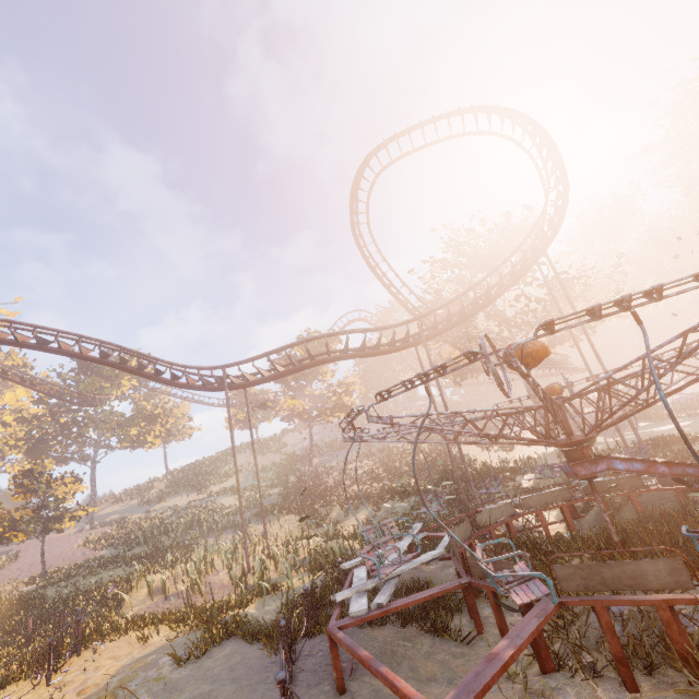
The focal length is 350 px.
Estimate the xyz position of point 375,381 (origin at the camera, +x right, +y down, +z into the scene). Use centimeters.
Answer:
(515, 647, 7019)

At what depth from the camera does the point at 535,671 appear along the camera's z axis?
543 cm

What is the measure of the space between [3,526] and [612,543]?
31.3m

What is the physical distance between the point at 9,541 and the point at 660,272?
227 feet

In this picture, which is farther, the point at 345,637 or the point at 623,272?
the point at 623,272

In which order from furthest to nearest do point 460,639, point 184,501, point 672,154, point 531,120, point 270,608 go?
point 672,154
point 184,501
point 531,120
point 270,608
point 460,639

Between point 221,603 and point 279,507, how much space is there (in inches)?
638

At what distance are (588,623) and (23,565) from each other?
39.0m

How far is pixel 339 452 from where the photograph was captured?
4750 cm

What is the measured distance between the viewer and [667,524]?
788 cm

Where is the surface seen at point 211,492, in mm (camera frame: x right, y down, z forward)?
(-16158, 16669, 40875)

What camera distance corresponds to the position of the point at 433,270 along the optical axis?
3038 cm

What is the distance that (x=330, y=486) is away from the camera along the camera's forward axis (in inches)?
1204

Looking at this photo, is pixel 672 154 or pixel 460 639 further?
pixel 672 154

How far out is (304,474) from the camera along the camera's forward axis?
38.7 m

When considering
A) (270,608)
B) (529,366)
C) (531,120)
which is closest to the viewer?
(529,366)

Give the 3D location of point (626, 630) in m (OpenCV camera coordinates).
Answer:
(4.19, 4.26, 5.29)

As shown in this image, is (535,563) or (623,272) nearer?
(535,563)

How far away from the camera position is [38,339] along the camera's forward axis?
1695 centimetres

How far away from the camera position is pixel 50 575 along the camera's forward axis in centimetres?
2308

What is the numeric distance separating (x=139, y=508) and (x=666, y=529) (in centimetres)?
5045

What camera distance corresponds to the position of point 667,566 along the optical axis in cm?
431

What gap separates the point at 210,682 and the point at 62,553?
32038 millimetres
